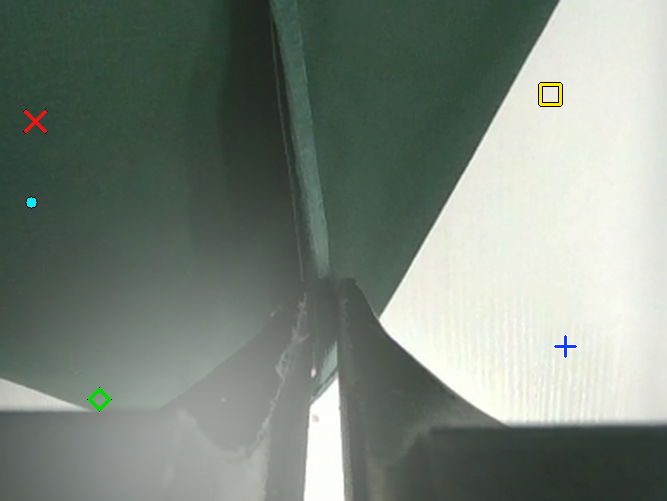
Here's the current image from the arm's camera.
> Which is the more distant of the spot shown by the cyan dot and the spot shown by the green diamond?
The spot shown by the green diamond
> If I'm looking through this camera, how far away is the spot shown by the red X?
0.120 m
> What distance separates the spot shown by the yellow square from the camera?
0.214 m
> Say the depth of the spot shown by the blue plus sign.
0.277 m
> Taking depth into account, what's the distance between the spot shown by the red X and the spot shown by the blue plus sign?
0.224 m
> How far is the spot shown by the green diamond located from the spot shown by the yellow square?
0.160 m
